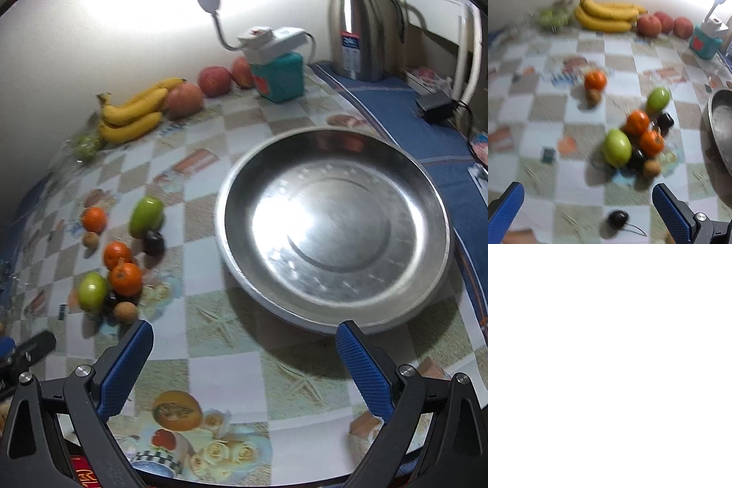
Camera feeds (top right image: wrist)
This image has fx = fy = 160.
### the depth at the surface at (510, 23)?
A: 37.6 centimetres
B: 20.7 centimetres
A

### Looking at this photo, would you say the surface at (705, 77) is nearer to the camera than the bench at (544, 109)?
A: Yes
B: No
B

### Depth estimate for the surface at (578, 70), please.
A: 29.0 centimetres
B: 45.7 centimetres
A

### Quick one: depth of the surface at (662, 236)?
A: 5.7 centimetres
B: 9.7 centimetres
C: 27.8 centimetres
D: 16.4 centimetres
D

